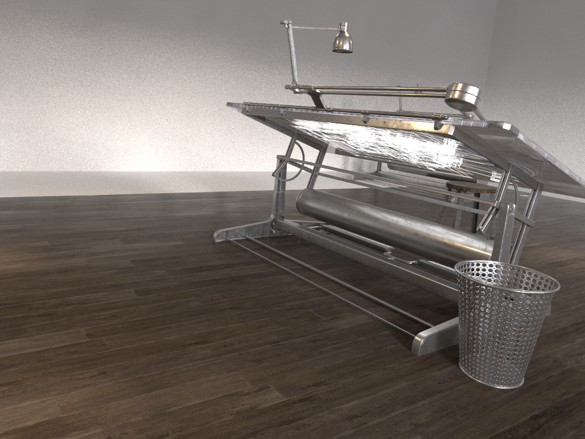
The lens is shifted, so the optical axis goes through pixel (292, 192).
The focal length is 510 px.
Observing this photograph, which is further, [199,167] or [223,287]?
[199,167]

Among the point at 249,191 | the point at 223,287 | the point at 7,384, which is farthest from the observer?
the point at 249,191

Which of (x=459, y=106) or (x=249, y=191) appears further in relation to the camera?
(x=249, y=191)

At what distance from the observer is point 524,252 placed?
377 centimetres

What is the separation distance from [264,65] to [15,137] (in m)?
3.29

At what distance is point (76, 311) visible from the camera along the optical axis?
209 centimetres

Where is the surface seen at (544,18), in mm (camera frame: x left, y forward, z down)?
(-4529, 9084, -3141)

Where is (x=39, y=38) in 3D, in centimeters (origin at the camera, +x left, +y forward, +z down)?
(272, 545, -166)

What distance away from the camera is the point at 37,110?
5556mm

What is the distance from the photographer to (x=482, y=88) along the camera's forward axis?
10053 millimetres

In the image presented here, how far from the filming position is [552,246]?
13.3 ft

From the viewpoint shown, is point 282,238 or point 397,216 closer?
point 397,216

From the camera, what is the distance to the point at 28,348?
1.76m

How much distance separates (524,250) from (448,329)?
2.13 metres

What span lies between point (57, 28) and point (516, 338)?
18.2ft

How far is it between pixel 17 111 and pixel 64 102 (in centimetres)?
49

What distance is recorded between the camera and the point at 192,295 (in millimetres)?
2362

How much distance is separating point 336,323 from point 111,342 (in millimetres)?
913

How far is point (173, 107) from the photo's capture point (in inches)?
254

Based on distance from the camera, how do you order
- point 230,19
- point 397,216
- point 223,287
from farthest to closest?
point 230,19 → point 397,216 → point 223,287

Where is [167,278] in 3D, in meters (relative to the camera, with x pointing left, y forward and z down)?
(0.64, 2.57, 0.43)

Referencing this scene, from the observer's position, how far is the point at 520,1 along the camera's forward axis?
31.0 ft

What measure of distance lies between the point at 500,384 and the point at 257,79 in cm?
589
